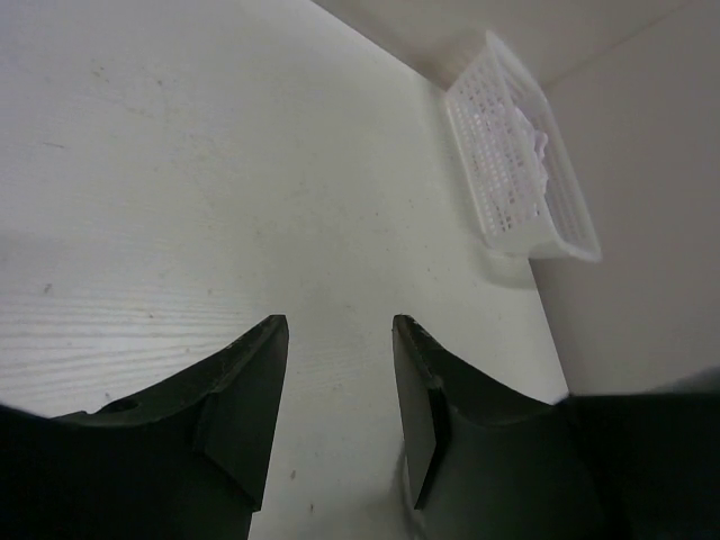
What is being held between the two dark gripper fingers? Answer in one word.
Nothing
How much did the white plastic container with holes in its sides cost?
The photo can't show what it cost.
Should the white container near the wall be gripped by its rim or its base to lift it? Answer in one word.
Rim
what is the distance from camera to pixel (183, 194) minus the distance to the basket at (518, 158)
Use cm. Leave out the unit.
-30.0
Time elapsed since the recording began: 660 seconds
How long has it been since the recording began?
660 seconds
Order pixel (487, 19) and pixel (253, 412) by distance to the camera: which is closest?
pixel (253, 412)
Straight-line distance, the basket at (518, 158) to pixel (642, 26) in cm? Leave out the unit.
35.0
